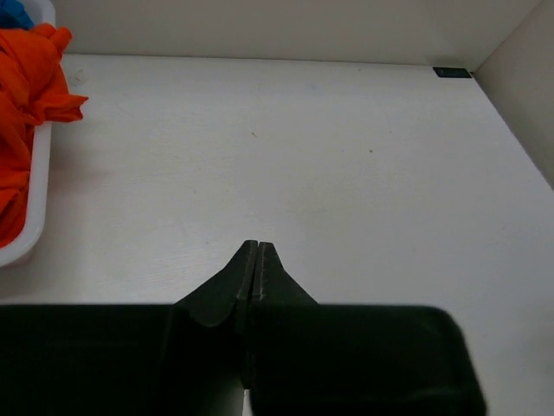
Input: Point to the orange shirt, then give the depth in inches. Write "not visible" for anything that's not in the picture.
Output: (26,95), 12 inches
